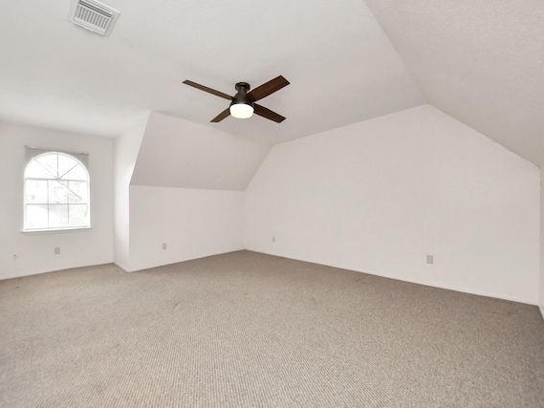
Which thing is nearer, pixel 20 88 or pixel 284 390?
pixel 284 390

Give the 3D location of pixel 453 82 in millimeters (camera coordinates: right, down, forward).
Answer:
(1540, -1028, 2016)

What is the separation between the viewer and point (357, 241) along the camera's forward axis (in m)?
3.98

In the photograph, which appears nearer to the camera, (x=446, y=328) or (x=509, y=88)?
(x=509, y=88)

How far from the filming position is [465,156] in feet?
9.95

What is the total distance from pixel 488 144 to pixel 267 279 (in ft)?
11.0

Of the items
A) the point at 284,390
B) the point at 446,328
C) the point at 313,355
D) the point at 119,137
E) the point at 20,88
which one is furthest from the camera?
the point at 119,137

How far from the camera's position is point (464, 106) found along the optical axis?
7.86 ft

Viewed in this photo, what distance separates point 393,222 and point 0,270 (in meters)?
5.84

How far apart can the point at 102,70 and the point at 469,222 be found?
4422 mm

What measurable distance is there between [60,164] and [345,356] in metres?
5.09

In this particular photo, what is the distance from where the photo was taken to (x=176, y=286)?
10.9 ft

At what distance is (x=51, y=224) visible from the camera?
4.09 metres

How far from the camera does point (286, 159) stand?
16.3ft

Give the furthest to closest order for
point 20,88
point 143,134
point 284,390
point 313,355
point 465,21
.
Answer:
point 143,134 > point 20,88 > point 313,355 > point 284,390 > point 465,21

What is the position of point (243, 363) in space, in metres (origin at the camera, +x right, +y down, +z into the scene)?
(-0.20, 1.13, 1.71)

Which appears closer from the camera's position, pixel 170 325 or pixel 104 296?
pixel 170 325

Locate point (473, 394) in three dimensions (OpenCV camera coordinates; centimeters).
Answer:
(121, 114, 142)

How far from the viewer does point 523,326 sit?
2174 mm

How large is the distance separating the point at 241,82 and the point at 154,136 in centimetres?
180

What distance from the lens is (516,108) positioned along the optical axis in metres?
1.67

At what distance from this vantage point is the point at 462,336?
2019 mm

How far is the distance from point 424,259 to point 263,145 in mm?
3479
